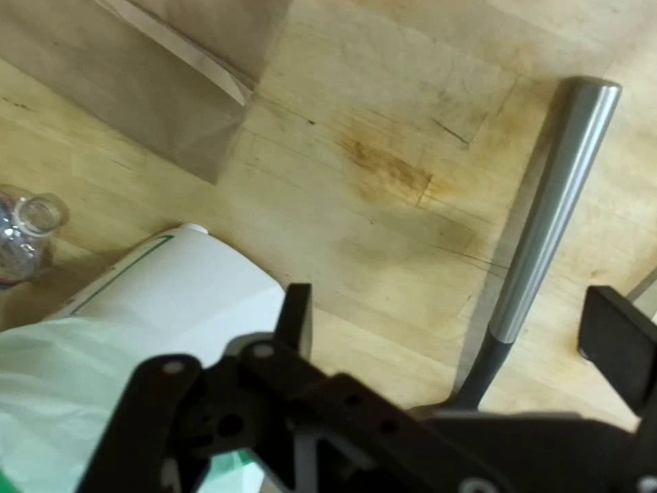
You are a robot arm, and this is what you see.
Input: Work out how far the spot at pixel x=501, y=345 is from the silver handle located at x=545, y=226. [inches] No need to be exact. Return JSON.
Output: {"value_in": 4}
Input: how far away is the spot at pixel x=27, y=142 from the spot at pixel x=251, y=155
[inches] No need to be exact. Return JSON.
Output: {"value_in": 7}
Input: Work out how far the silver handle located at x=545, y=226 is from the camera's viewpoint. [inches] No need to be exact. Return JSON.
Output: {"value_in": 10}
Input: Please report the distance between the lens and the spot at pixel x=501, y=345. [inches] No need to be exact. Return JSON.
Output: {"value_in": 12}
